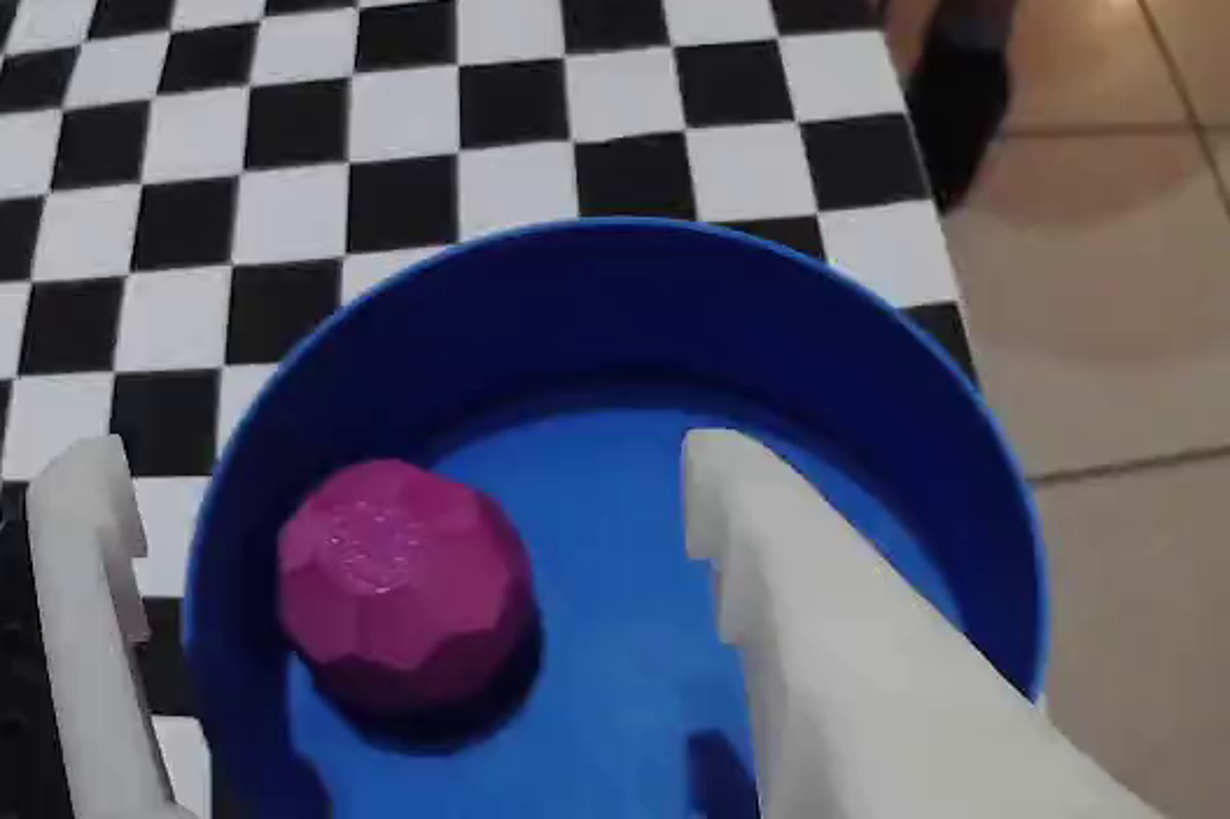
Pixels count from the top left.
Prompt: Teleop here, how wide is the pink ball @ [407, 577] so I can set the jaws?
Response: 33 mm.

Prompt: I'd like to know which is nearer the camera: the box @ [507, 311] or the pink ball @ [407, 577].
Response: The pink ball.

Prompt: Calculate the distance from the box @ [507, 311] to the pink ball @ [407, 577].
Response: 42 mm.

